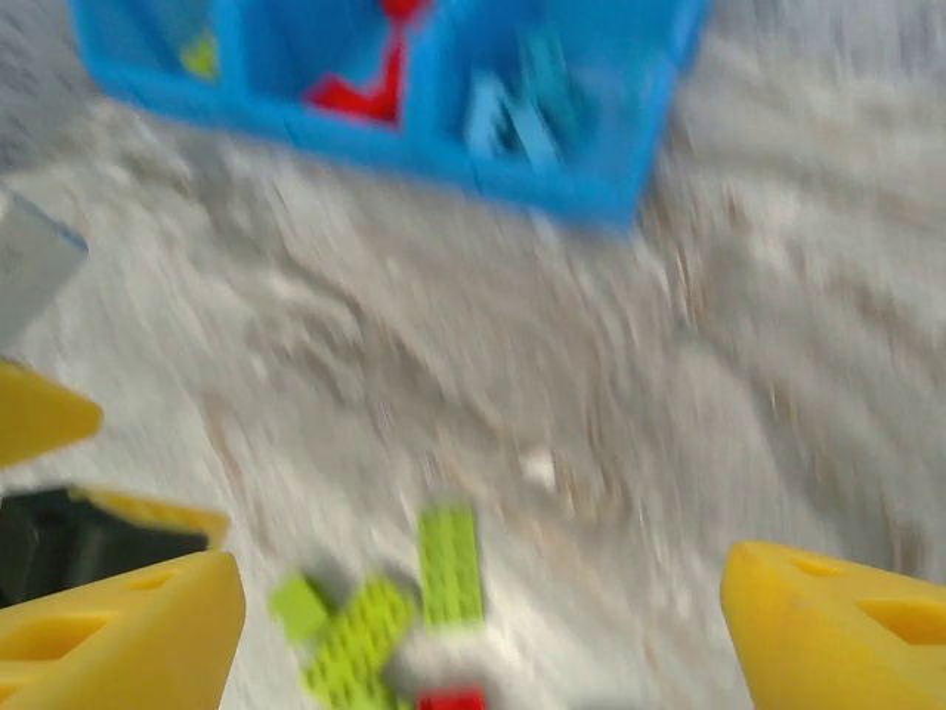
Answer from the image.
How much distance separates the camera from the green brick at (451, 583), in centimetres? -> 31.0cm
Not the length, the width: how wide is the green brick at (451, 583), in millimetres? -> 31mm
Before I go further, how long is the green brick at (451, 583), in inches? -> 2.5in
